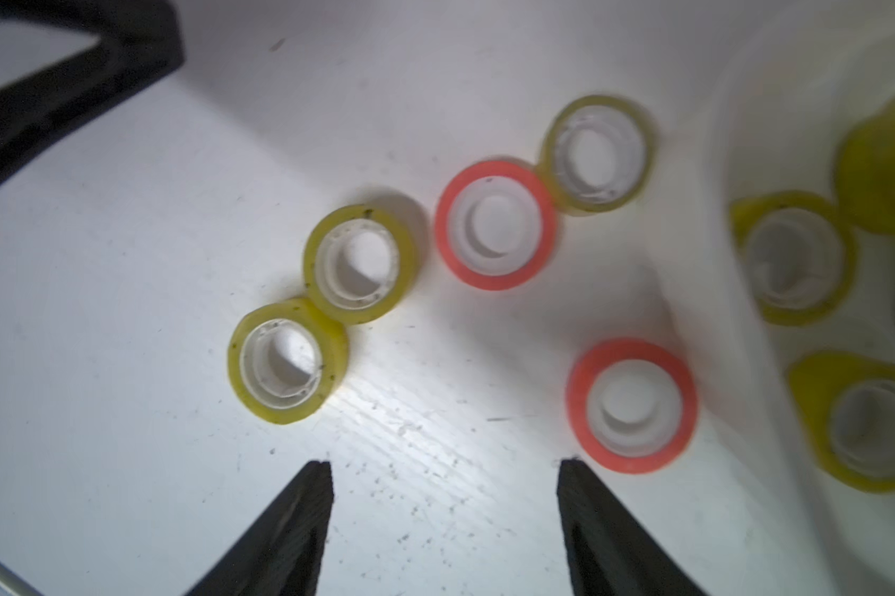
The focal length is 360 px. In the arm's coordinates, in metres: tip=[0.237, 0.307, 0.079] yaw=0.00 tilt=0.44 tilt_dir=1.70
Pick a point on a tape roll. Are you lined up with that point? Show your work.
Tape roll: at (279, 389)
Going straight down, the gripper lands at: (452, 387)
Offset right in the image ≈ -0.077 m
Offset up in the image ≈ 0.000 m
Image right, in the arm's axes = (cos(yaw), sin(yaw)) = (cos(0.00), sin(0.00)) = (1.000, 0.000)
Image up, in the arm's axes = (-sin(yaw), cos(yaw)) = (0.000, 1.000)
Move = offset right × image right + offset up × image up = -0.077 × (1.000, 0.000) + 0.000 × (0.000, 1.000) = (-0.077, 0.000) m
Goal = tip + move = (0.237, 0.307) + (-0.077, 0.000) = (0.160, 0.307) m
Length of the move = √((-0.077)² + 0.000²) = 0.077 m
Lined up (within 0.02 m)? 0.077 ≥ 0.02, so no
